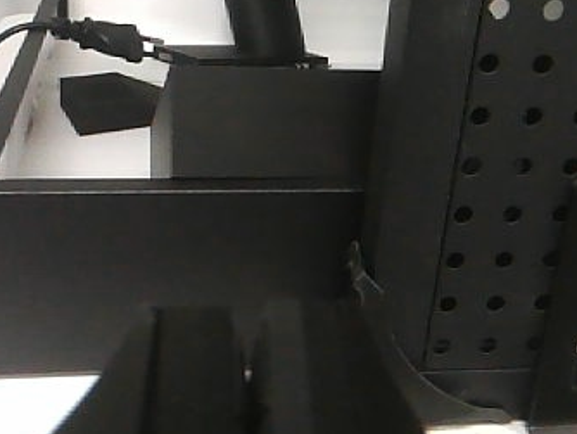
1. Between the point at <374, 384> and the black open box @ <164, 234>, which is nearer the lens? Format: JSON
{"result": "point at <374, 384>"}
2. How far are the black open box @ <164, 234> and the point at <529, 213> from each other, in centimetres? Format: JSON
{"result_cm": 11.7}
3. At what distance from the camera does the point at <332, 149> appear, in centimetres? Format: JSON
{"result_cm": 29.6}
